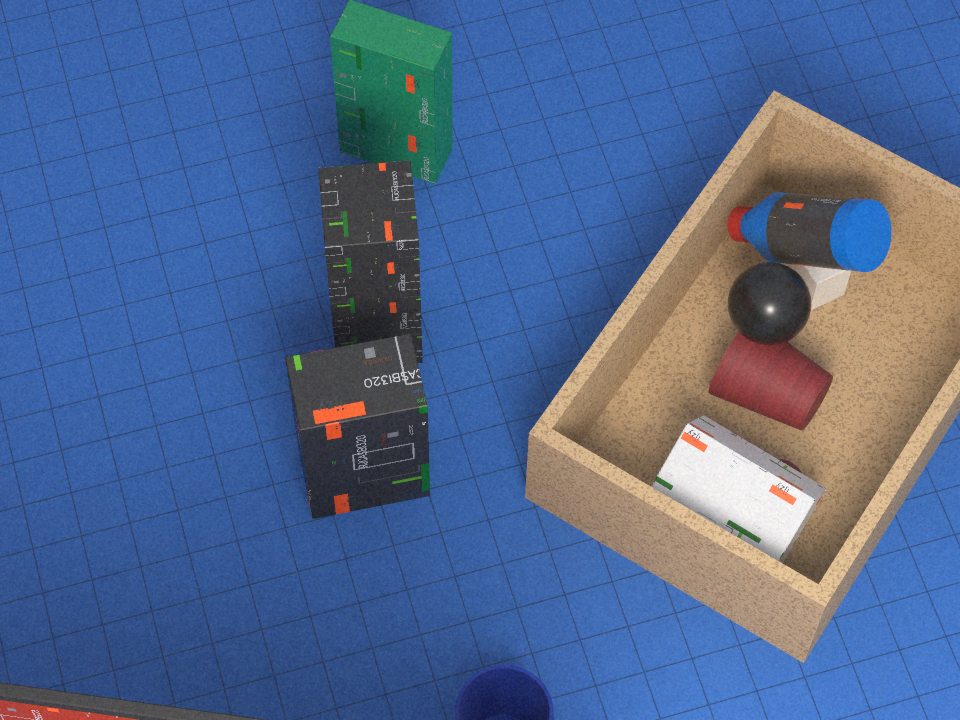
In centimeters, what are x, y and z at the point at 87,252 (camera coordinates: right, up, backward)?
(-33.8, 9.3, -196.0)

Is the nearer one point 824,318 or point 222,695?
point 222,695

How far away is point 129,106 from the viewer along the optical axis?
2031 millimetres

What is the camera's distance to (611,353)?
1.802 m

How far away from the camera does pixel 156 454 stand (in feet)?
6.140

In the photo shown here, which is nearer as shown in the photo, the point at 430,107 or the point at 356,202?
the point at 356,202

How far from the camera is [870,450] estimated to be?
187.5cm

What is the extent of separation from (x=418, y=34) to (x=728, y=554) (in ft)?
1.629

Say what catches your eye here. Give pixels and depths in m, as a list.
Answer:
- bottle (815,230): 1.823 m
- cup (771,381): 1.833 m

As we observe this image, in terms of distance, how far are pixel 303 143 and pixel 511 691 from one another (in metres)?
0.555

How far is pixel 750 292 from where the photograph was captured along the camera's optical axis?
5.895 ft

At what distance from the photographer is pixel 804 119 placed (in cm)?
188.6

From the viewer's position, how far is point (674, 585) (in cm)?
181.9

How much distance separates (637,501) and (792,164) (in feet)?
1.238

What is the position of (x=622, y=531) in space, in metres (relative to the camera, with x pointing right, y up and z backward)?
(0.112, -0.135, -1.794)

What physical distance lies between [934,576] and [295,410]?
533 millimetres

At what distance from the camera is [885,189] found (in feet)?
6.216
